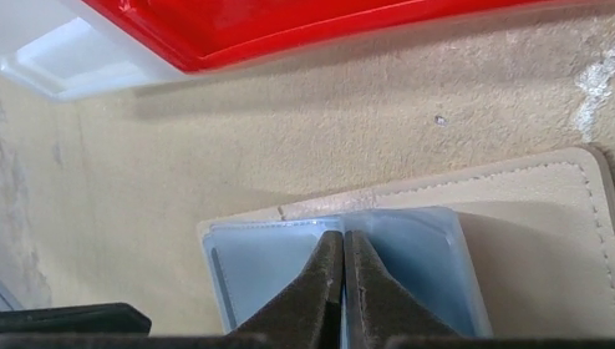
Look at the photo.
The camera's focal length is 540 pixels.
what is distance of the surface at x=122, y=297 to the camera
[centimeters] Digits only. 32
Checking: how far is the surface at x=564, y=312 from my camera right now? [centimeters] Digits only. 11
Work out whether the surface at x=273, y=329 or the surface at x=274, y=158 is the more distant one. surface at x=274, y=158
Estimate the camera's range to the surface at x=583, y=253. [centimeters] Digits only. 10
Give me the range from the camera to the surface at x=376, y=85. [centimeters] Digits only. 14
